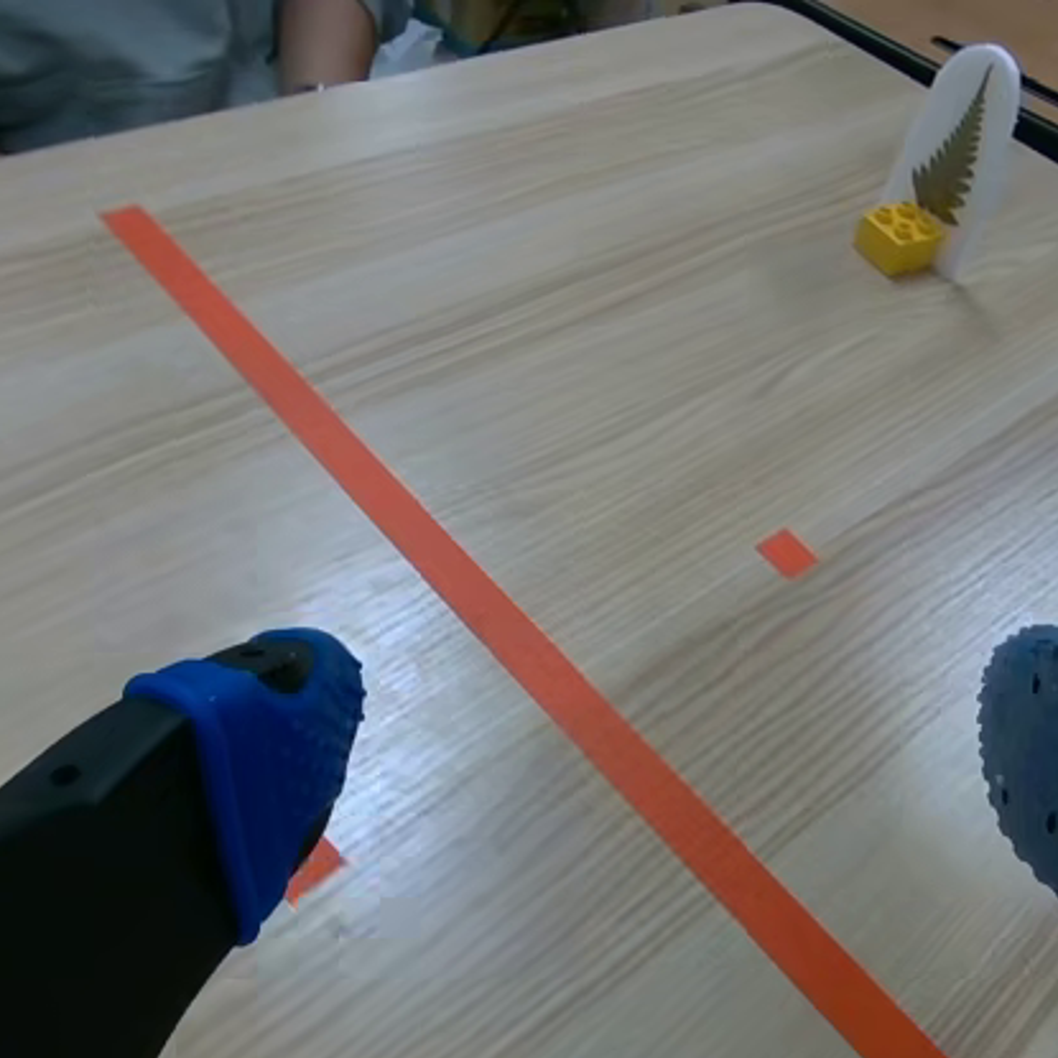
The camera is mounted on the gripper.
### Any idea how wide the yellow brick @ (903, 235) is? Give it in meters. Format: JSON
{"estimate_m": 0.044}

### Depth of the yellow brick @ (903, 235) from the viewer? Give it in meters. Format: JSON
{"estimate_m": 0.520}

